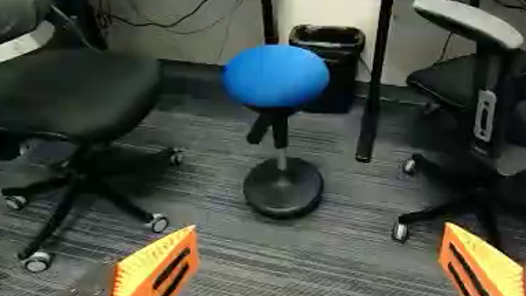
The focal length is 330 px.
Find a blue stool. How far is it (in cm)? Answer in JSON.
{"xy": [274, 78], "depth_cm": 88.9}
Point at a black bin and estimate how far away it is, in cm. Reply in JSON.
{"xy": [337, 47], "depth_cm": 157.8}
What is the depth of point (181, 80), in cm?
208.3
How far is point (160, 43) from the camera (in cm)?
204.8
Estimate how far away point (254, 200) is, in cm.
122.4
